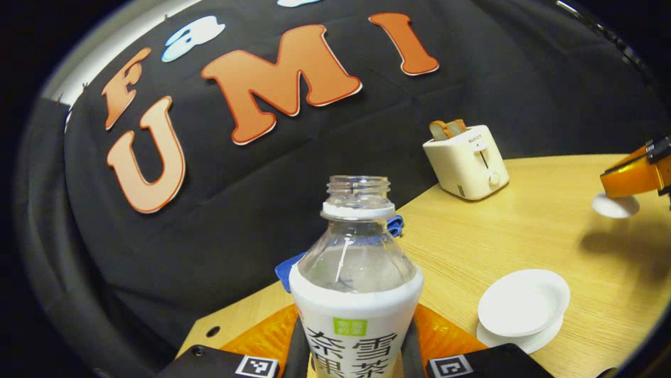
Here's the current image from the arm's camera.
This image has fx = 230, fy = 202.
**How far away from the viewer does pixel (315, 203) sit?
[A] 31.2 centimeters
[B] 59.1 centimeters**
[B]

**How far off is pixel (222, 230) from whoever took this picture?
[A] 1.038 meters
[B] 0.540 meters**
[B]

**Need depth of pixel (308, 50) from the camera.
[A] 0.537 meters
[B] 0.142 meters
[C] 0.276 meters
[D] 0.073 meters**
[A]

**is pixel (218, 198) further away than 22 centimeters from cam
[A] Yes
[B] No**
[A]

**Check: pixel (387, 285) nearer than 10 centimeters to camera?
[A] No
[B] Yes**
[B]

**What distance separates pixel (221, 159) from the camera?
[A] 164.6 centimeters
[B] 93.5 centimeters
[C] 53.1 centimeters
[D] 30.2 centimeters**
[C]

